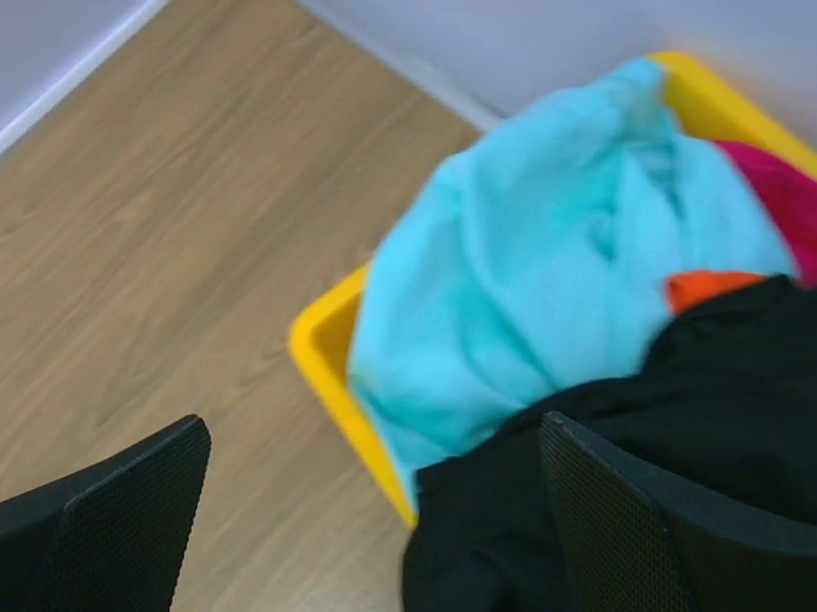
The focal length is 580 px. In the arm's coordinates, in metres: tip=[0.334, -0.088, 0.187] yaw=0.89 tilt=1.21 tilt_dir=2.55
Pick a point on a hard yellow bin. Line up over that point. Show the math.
Hard yellow bin: pixel (712, 110)
Where the gripper would land: (436, 474)
Offset right in the image ≈ 0.138 m
Offset up in the image ≈ 0.165 m
Image right, in the arm's axes = (cos(yaw), sin(yaw)) = (cos(0.89), sin(0.89)) = (0.629, 0.777)
Image up, in the arm's axes = (-sin(yaw), cos(yaw)) = (-0.777, 0.629)
Move = offset right * image right + offset up * image up = 0.138 * (0.629, 0.777) + 0.165 * (-0.777, 0.629) = (-0.041, 0.211) m
Target = tip + move = (0.334, -0.088) + (-0.041, 0.211) = (0.293, 0.123) m
Distance to move = sqrt((-0.041)^2 + 0.211^2) = 0.215 m
Lined up before moving (within 0.02 m)? 0.215 >= 0.02, so no
